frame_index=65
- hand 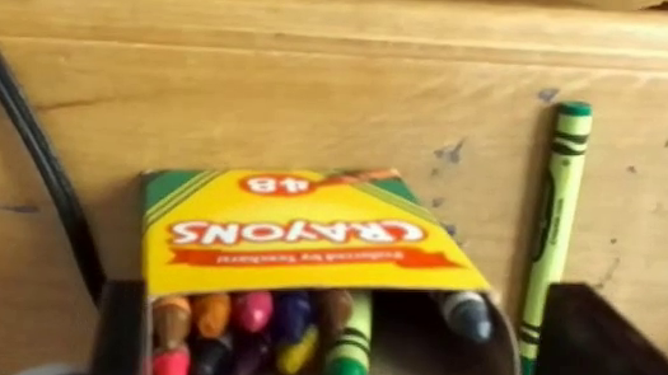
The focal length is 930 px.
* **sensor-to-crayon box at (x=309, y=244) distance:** 21.3 cm
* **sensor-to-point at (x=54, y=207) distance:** 26.4 cm
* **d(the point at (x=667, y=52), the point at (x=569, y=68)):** 2.9 cm
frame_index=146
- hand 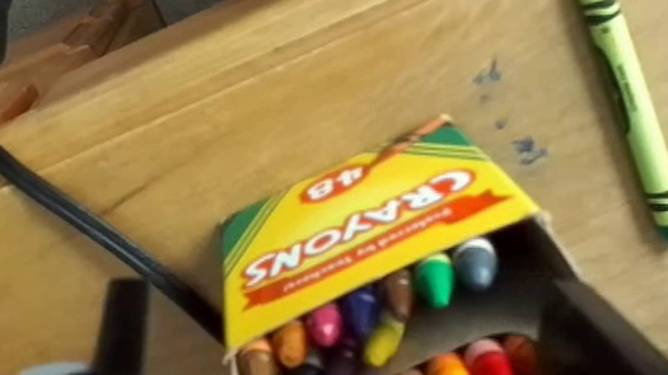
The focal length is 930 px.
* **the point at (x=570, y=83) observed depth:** 28.5 cm
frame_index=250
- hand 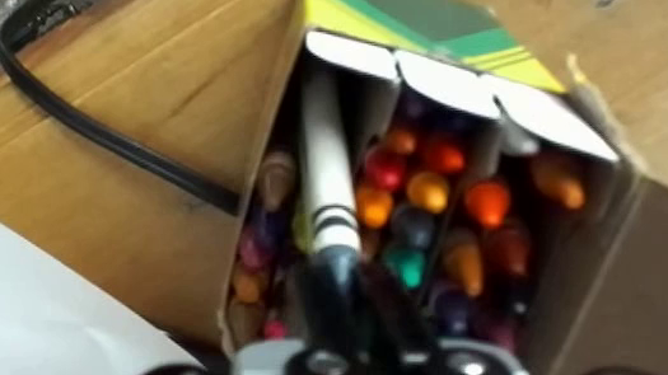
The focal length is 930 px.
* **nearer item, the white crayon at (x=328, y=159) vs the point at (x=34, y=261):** The white crayon at (x=328, y=159)
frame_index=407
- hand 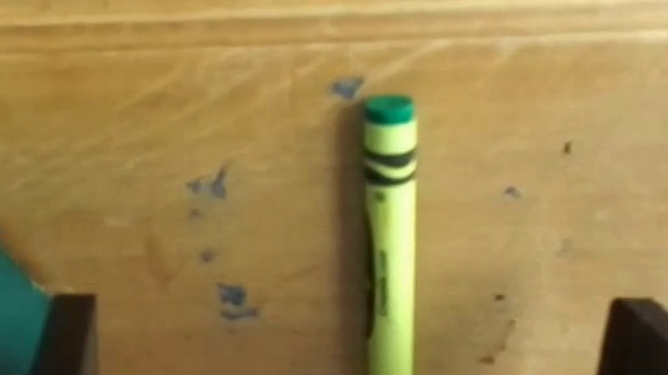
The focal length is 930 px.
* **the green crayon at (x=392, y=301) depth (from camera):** 17.8 cm
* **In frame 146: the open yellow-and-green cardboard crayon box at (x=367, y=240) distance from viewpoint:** 22.2 cm
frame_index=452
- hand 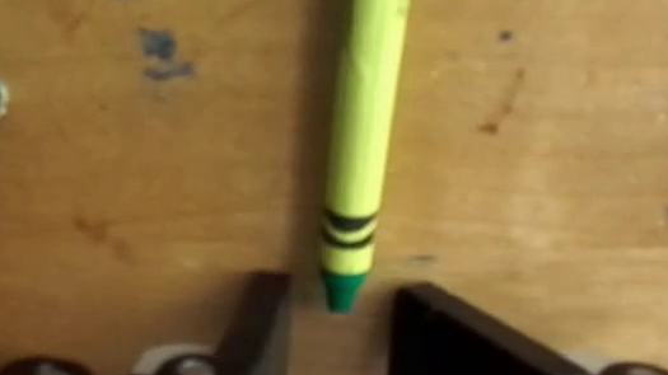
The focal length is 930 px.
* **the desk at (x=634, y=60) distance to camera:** 14.6 cm
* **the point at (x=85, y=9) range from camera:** 14.0 cm
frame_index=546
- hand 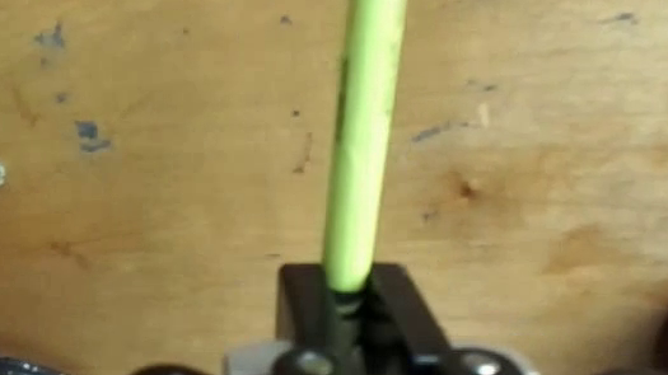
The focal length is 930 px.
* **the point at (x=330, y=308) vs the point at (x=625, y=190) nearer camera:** The point at (x=330, y=308)
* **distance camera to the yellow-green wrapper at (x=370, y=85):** 14.7 cm
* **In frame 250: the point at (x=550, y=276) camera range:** 18.1 cm
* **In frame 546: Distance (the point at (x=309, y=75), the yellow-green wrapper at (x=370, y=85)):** 7.1 cm
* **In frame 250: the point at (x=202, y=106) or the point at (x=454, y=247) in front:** The point at (x=454, y=247)
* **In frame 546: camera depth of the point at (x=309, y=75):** 21.7 cm
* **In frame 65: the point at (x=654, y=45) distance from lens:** 28.8 cm
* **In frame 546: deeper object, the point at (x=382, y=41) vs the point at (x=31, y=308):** The point at (x=31, y=308)
